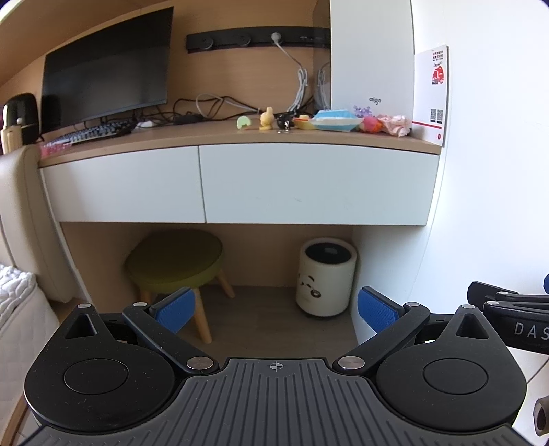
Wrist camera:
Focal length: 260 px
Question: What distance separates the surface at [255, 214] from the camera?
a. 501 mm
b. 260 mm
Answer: a

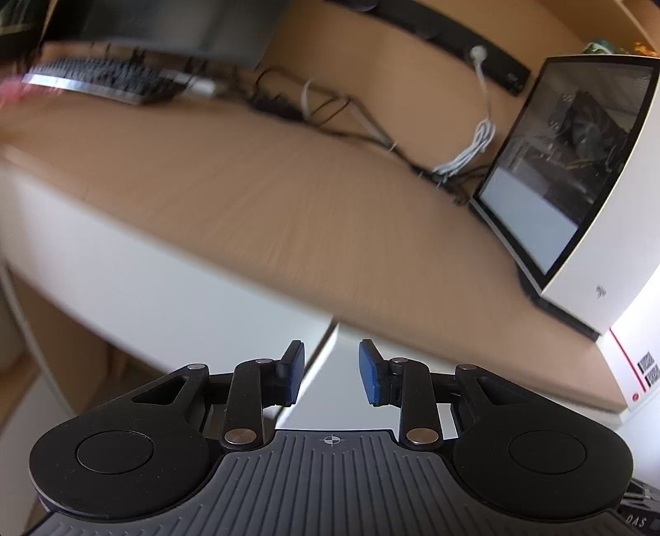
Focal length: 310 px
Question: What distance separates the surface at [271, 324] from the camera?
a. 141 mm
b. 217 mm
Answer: b

